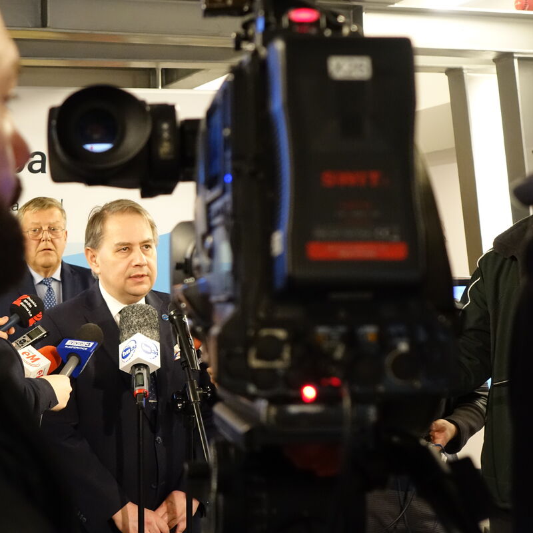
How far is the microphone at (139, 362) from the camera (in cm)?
280.0
